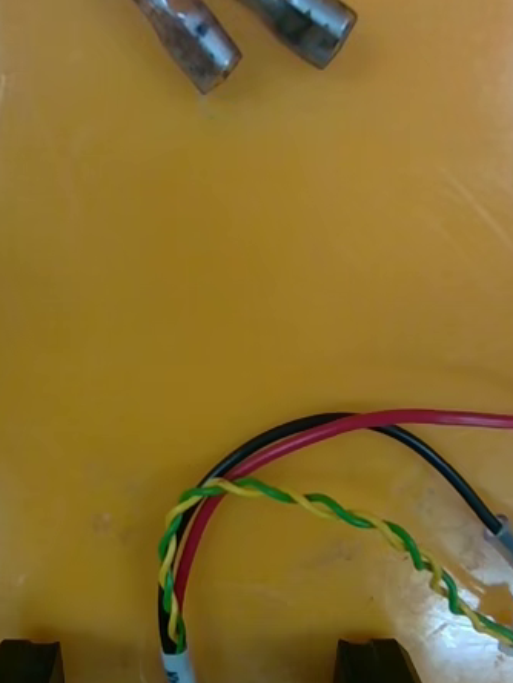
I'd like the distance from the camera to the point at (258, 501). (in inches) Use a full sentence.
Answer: From the lens, the point at (258, 501) is about 3.7 in away.
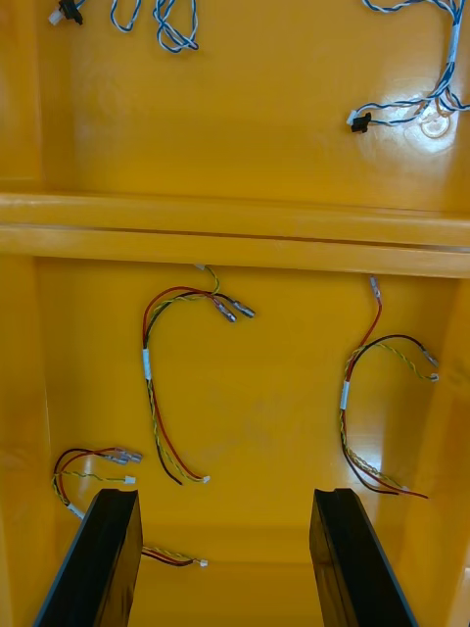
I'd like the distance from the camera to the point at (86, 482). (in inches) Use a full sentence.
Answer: From the lens, the point at (86, 482) is about 12.3 in away.
